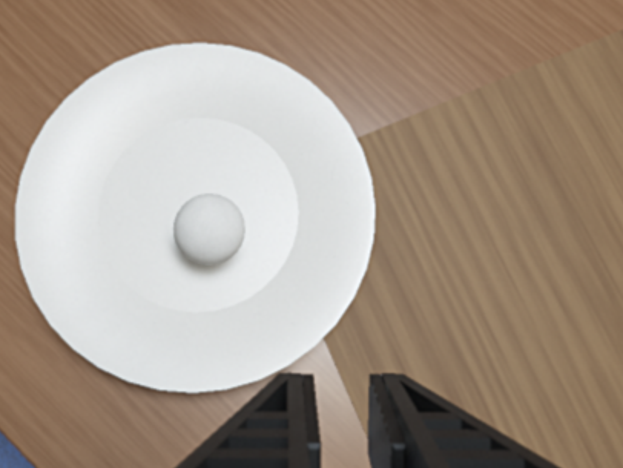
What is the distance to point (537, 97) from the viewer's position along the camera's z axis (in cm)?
48.9

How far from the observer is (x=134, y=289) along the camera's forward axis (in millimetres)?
440

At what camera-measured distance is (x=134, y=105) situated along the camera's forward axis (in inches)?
17.95

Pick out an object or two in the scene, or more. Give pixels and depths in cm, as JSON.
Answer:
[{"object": "plate", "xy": [132, 194], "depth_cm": 45.1}, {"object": "ball", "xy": [209, 229], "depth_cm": 40.8}]

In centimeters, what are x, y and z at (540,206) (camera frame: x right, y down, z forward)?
(14.9, -1.8, 47.4)

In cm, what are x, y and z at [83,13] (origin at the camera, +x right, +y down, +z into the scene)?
(-15.4, -15.0, 47.9)

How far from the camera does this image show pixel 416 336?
45.2 centimetres

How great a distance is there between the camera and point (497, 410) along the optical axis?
1.467 feet

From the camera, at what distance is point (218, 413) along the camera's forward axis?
1.430 ft

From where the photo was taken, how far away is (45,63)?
0.47 meters

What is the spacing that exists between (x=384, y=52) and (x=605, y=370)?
249mm

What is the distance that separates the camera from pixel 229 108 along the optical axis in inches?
18.26
